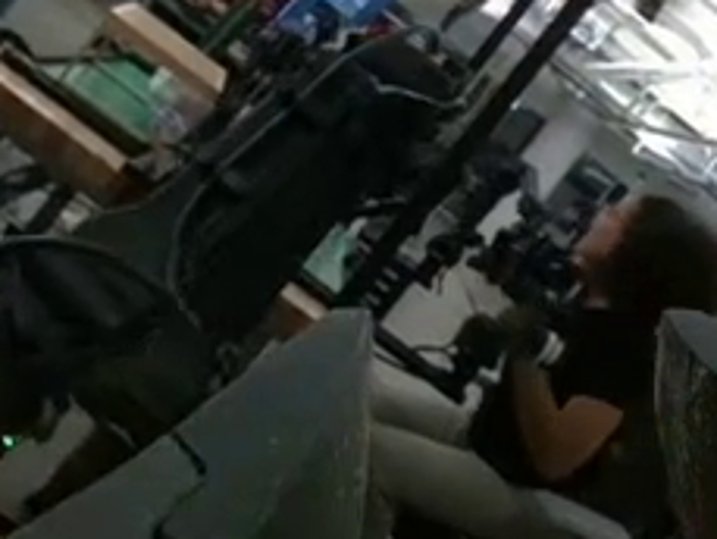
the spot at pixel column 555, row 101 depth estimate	5.091 metres
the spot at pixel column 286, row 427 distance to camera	0.078 metres
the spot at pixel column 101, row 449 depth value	0.713 metres
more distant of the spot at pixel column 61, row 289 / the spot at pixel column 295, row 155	the spot at pixel column 295, row 155
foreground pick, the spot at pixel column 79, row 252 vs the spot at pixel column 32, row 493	the spot at pixel column 79, row 252
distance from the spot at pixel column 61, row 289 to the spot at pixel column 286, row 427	0.432 metres
